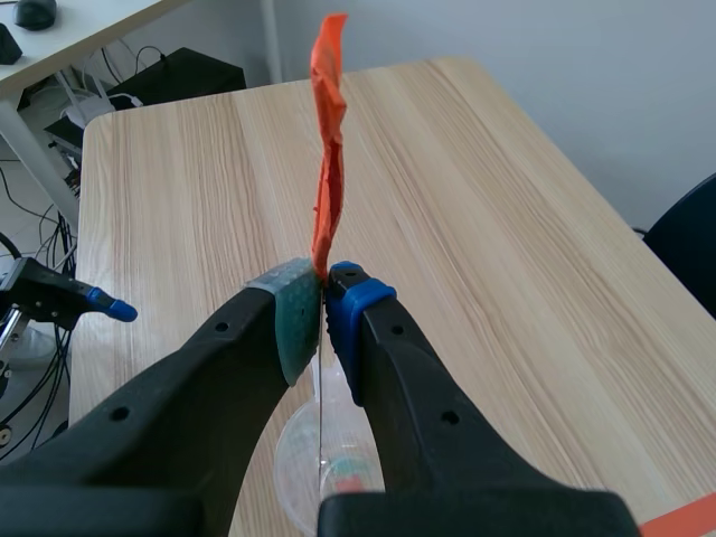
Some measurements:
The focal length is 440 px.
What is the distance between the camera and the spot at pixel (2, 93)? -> roughly 0.662 m
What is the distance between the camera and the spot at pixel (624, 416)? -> roughly 0.376 m
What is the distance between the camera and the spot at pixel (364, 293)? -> roughly 0.102 m
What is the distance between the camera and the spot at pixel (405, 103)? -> roughly 0.623 m
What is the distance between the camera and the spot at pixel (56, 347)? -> roughly 1.053 m
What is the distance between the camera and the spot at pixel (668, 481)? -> roughly 0.346 m
